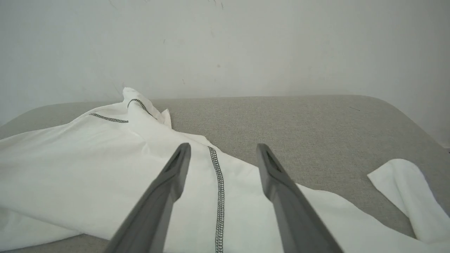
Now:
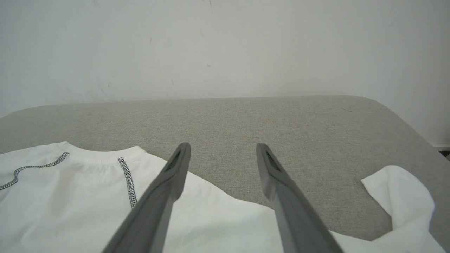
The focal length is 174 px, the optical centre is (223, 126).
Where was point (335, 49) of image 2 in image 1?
[343, 49]
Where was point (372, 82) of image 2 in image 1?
[380, 81]
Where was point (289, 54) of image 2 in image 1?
[297, 54]
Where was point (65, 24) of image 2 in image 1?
[82, 25]
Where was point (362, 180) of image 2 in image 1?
[368, 174]
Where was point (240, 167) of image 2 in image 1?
[252, 160]
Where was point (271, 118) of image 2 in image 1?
[280, 116]
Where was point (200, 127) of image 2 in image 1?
[212, 124]
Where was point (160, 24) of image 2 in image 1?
[173, 25]
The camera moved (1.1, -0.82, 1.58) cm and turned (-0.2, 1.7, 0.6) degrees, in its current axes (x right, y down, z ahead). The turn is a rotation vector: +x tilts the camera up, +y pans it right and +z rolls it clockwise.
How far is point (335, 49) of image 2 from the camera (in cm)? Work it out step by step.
Match in image 1: (343, 49)
Lens distortion: small
Without the rotation = (343, 49) rotated by (0.2, -1.7, -0.6) degrees = (335, 49)
Shift in x = 335 - 335 = 0 px, too small to triangulate
Depth ≈ 45.6 cm
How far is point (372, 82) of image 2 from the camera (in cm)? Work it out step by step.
Match in image 1: (380, 81)
Lens distortion: too large to triangulate
Depth ≈ 50.4 cm
